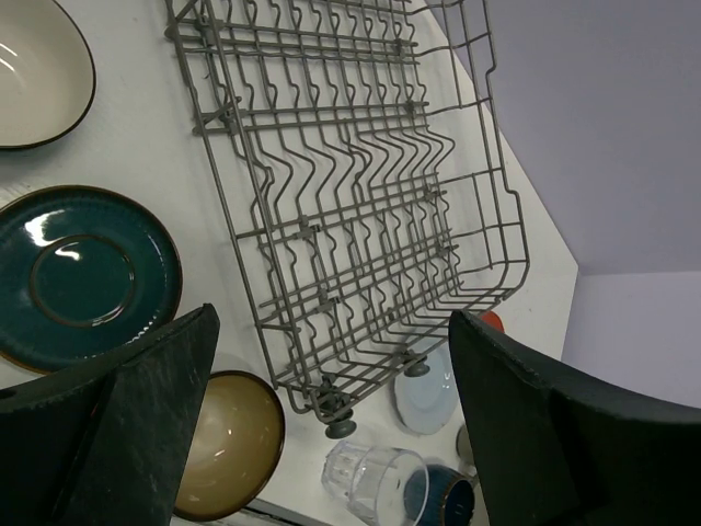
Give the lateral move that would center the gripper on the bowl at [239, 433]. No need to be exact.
9 cm to the left.
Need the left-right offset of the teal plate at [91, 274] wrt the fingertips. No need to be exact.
19 cm to the left.
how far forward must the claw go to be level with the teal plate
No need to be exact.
12 cm.
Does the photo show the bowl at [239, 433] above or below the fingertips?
Below.
